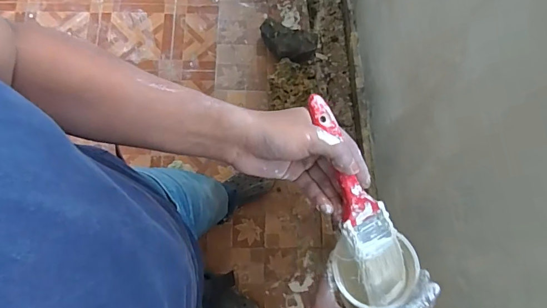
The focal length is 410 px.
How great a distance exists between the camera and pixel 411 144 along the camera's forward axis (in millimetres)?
1166

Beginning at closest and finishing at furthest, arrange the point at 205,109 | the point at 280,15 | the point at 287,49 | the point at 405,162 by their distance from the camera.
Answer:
the point at 205,109 < the point at 405,162 < the point at 287,49 < the point at 280,15

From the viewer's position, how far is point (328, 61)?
6.008 ft

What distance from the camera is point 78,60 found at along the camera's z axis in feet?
1.14

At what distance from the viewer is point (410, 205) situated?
1.15 meters

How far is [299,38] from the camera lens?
1.47 meters

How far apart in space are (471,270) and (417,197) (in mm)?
321

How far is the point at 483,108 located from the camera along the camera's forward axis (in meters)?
0.82

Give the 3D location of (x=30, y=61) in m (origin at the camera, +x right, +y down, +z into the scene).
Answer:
(-0.202, -0.076, 0.338)

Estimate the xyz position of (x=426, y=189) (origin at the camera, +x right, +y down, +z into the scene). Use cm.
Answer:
(40.1, 9.4, 107.0)

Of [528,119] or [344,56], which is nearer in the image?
[528,119]

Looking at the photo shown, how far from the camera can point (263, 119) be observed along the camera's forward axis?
378 millimetres

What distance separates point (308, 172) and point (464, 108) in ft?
2.03

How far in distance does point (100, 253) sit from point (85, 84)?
162mm

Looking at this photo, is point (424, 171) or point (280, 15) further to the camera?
point (280, 15)

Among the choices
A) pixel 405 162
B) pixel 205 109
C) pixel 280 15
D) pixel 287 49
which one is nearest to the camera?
pixel 205 109

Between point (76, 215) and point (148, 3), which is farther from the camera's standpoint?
point (148, 3)

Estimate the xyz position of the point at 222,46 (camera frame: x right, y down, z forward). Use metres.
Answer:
(-0.208, -0.440, 1.667)

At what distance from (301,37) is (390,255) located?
3.910ft

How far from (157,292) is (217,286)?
104.9 centimetres

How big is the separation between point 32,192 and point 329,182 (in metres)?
0.28

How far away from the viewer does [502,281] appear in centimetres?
71.7

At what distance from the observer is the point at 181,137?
0.38 metres
